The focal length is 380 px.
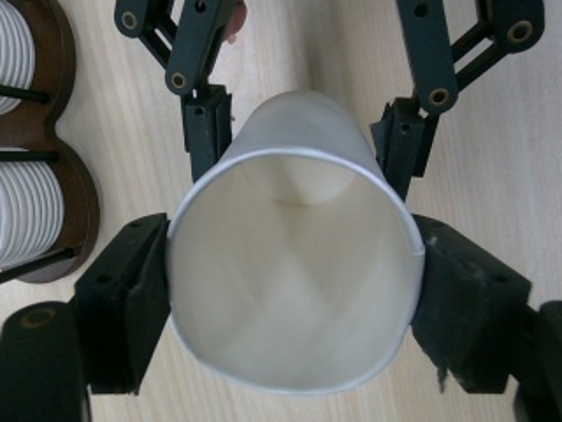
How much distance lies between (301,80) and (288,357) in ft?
0.527

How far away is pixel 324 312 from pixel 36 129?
23.2 cm

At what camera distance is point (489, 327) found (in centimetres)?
6.6

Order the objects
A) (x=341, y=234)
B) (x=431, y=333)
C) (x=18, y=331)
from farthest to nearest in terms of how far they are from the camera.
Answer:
(x=341, y=234), (x=431, y=333), (x=18, y=331)

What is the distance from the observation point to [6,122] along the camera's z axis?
0.781ft

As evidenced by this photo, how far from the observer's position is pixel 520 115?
195mm

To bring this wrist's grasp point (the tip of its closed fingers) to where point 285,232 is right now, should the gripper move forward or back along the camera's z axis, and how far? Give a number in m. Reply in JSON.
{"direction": "forward", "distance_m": 0.030}

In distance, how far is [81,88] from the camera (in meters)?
0.238

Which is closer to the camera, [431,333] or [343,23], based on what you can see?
[431,333]

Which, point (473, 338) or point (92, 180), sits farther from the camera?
point (92, 180)

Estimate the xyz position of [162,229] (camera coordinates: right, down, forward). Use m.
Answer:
(-0.027, 0.004, 0.084)

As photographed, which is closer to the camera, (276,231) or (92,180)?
(276,231)

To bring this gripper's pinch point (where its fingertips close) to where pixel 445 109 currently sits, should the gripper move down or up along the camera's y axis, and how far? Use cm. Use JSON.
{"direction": "up", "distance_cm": 3.6}

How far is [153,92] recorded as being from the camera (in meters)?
0.229

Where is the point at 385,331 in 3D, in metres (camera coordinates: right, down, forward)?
(0.023, 0.026, 0.086)

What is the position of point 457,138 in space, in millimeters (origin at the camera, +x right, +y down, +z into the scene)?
(90, -37, 201)

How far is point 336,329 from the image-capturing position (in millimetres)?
95

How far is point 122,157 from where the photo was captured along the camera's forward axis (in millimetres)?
239

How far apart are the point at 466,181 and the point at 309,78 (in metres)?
0.099

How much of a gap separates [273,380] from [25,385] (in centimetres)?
5.4

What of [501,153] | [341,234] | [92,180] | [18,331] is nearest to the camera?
[18,331]

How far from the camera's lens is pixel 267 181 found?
164 millimetres

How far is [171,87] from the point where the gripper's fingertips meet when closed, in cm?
6.1

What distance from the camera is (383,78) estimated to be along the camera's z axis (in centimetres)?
20.3

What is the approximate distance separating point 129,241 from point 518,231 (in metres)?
0.198

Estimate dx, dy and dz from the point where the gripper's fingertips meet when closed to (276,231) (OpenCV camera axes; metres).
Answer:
(-0.003, 0.000, 0.030)

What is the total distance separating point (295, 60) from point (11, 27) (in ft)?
0.560
